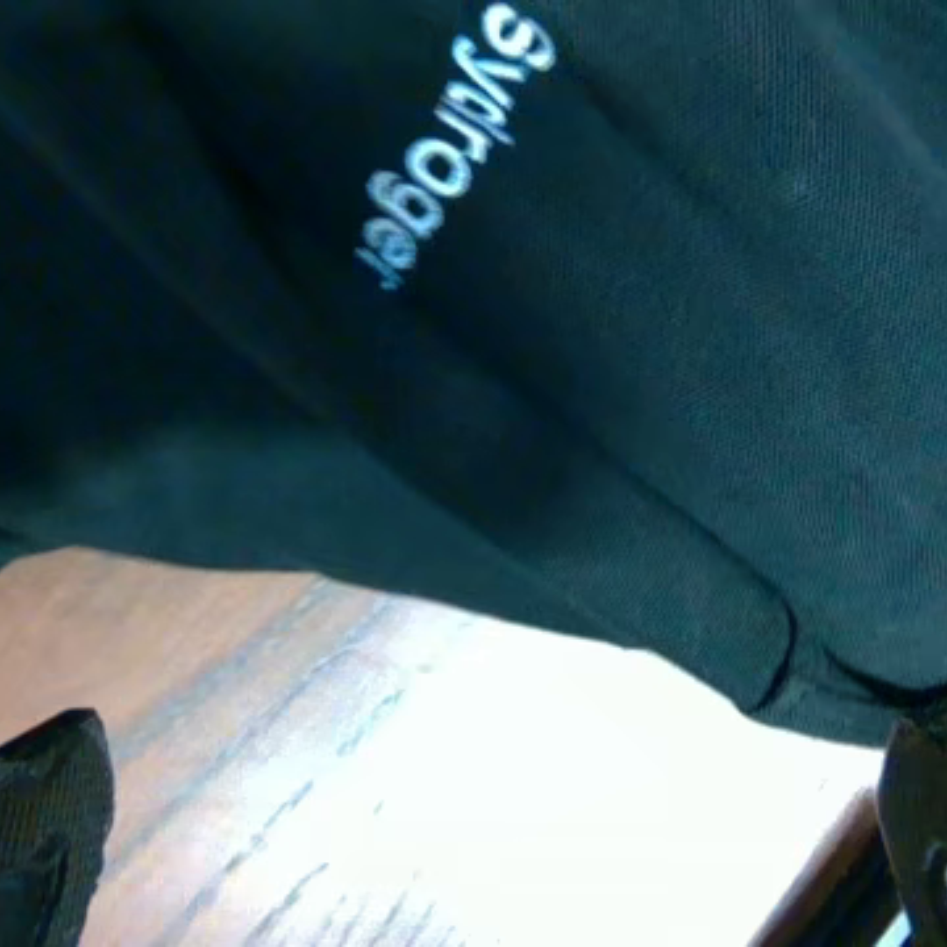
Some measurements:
Along the tool axis, the black fabric located at (811,393) sits beyond the tool tip by 6.8 centimetres.
The fingertips will meet the logo located at (409,195) after a gripper-frame move of 1.4 centimetres left, 5.4 centimetres up and 7.4 centimetres forward.
I need to move sideways to line up with the black fabric located at (811,393), and the move is 5.5 centimetres right.
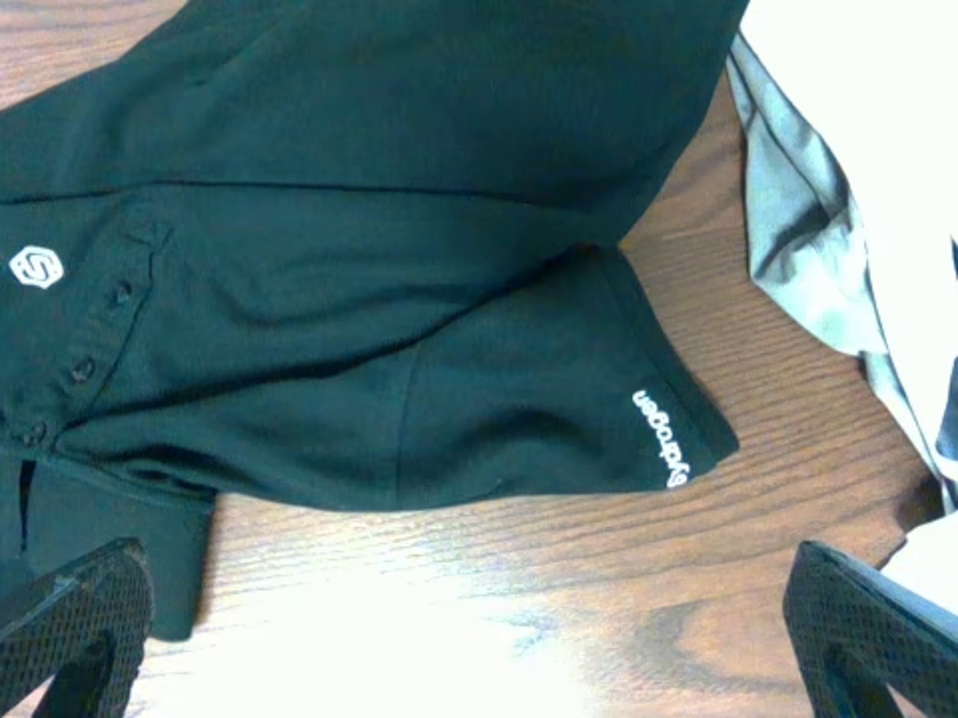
Along the tool axis, the logo located at (655,415) sits beyond the tool tip by 19.9 centimetres.
I need to move sideways to line up with the logo located at (655,415), and the move is 9.0 centimetres right.
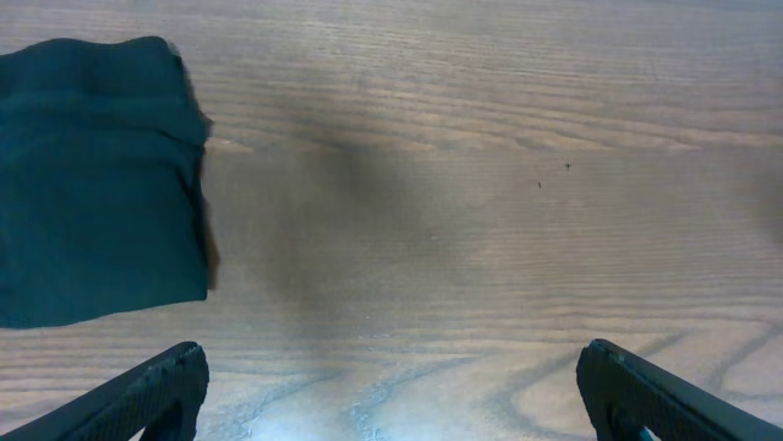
Along the tool axis, the dark fabric located at (104,124) sits beyond the tool tip by 21.3 centimetres.
I need to move sideways to line up with the dark fabric located at (104,124), and the move is 20.9 centimetres left.
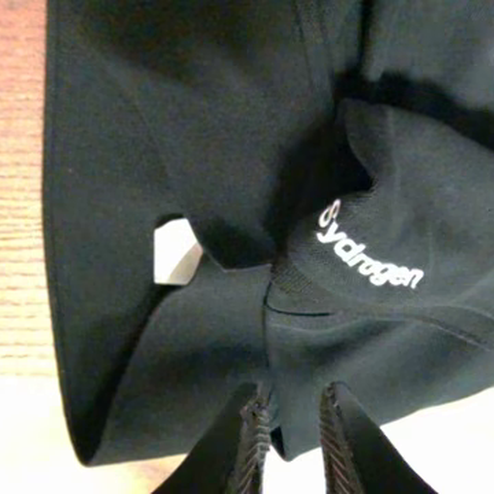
Along the tool axis, the white tag located at (176,246) sits beyond the tool tip by 8.5 centimetres.
I need to move sideways to line up with the white tag located at (176,246), and the move is 4.5 centimetres left.
